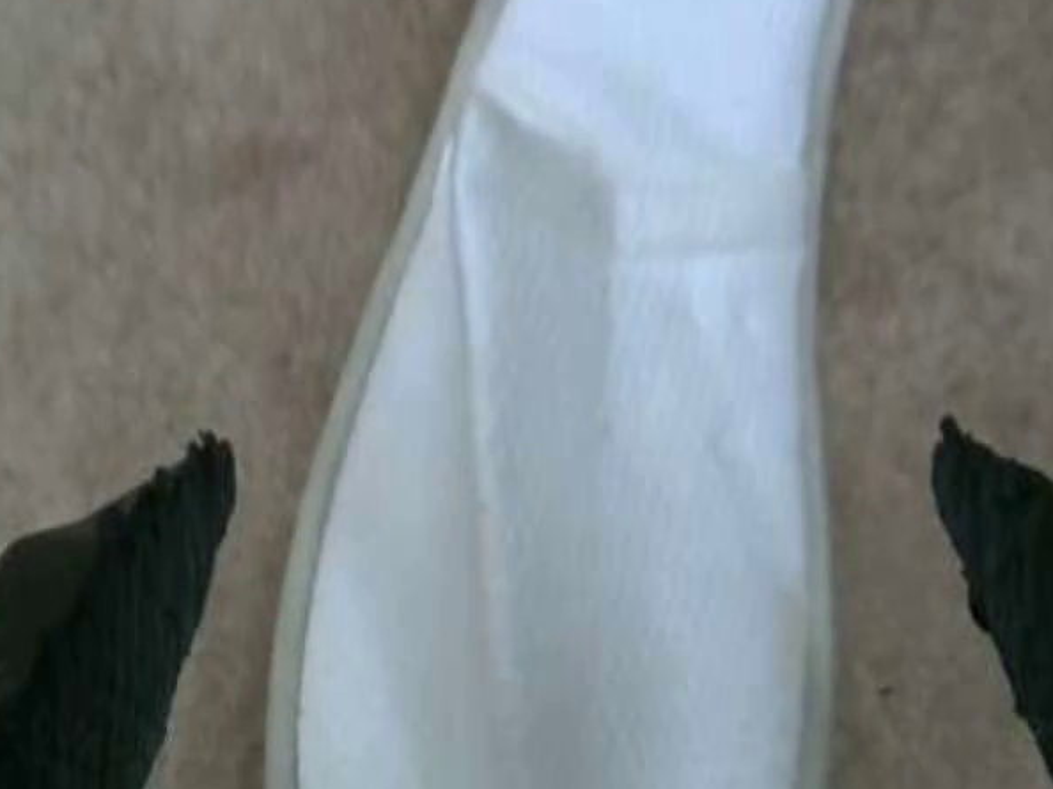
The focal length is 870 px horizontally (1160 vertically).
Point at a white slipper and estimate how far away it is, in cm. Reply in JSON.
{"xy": [605, 543], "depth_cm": 16.4}
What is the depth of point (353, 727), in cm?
15.9
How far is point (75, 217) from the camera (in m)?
0.214
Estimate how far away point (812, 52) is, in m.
0.210
